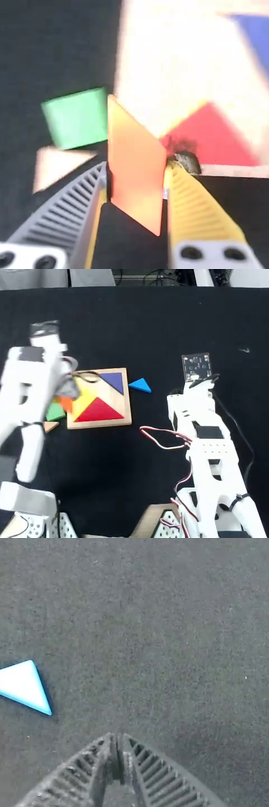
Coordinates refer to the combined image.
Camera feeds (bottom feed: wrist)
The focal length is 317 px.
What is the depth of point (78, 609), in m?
0.21
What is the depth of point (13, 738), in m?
0.18
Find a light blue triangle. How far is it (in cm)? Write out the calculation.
Pixel: (17, 685)
Opposite edges: (11, 699), (27, 660)
Apparent size = sqrt((27 - 11)**2 + (699 - 660)**2) = 42 px
Actual size ~ 2.4 cm
Depth = focal length * actual size / apparent size = 317 * 2.4 / 42 = 18.1 cm
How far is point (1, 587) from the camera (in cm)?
20.7
